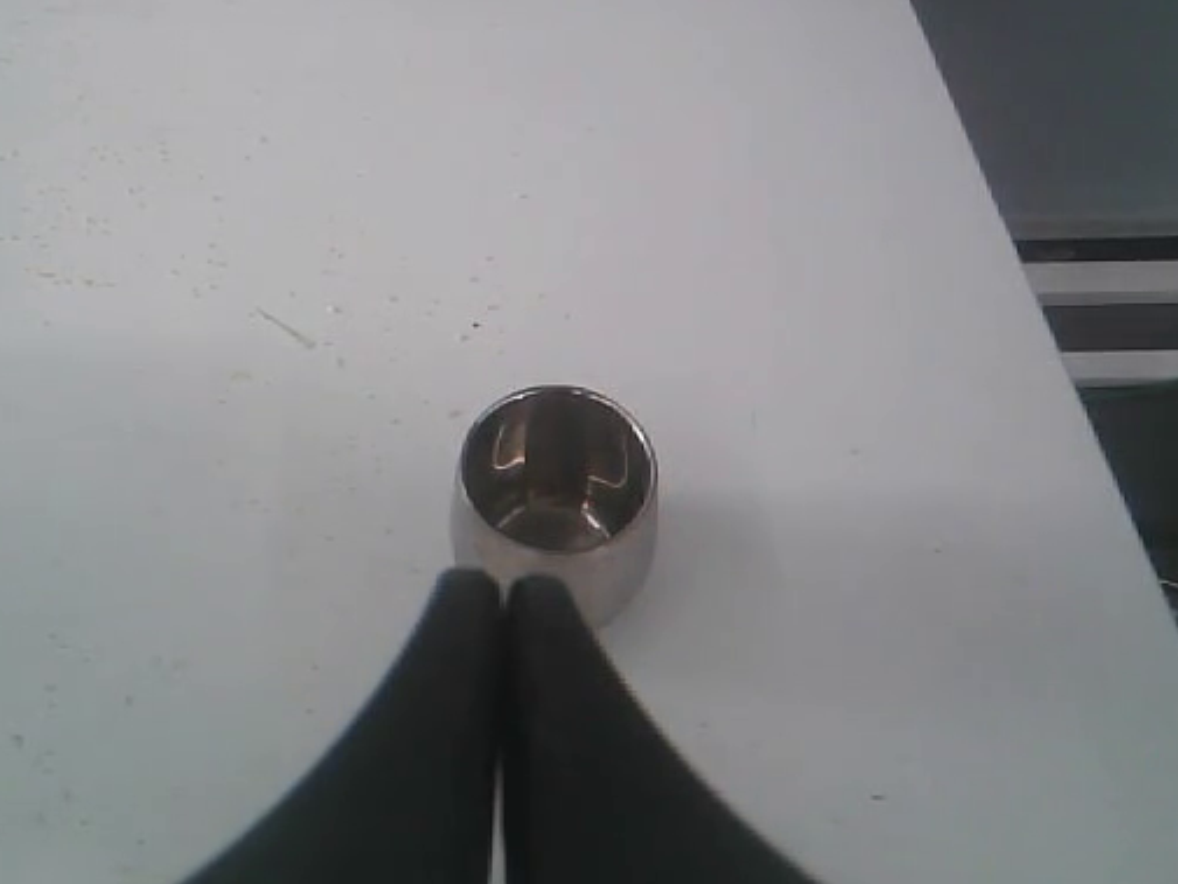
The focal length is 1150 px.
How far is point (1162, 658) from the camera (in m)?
0.418
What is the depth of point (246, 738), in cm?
40.3
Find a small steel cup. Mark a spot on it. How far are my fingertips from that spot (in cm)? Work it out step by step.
Where the fingertips would meet: at (498, 656), depth ≈ 12.0 cm
Small steel cup: at (556, 486), depth ≈ 43.7 cm
Ahead = object depth - fingertip depth = 43.7 - 12.0 = 31.7 cm
Right of the fingertips ≈ 2.1 cm
Down from the fingertips ≈ 2.0 cm
Distance = √(ahead² + right² + down²) = √(31.7² + 2.1² + 2.0²) = 31.8 cm
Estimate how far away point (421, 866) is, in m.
0.067
